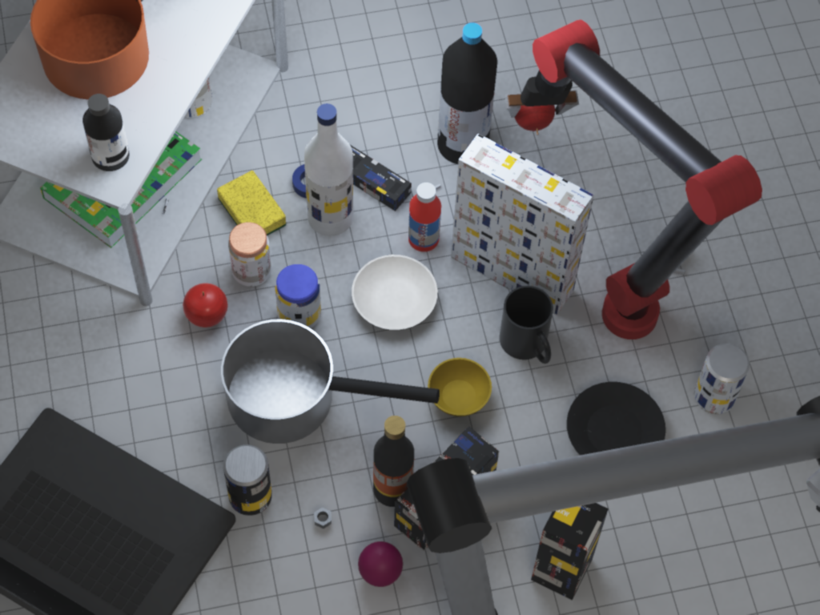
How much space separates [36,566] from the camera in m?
2.577

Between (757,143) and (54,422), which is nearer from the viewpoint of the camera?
(54,422)

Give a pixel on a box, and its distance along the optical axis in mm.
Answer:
(568,548), 2426 mm

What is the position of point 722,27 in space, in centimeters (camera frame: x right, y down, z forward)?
(55.7, -49.9, 310.1)

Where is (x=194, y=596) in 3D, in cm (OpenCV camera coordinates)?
(-31.8, 42.8, 257.2)

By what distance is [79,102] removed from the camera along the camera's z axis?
8.717 feet

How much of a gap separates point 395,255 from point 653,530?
0.608 meters

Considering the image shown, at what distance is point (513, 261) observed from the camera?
9.030ft

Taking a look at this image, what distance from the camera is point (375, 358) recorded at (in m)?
2.768

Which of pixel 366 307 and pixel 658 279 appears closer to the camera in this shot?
pixel 658 279

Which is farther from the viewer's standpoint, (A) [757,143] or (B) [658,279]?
(A) [757,143]

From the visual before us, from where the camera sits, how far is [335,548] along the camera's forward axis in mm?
2613

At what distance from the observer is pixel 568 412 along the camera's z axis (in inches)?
106.57

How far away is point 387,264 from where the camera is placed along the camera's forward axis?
2833 mm

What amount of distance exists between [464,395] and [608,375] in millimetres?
233

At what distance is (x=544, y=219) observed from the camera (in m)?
2.601

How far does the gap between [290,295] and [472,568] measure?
78.9cm

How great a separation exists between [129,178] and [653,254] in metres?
0.784
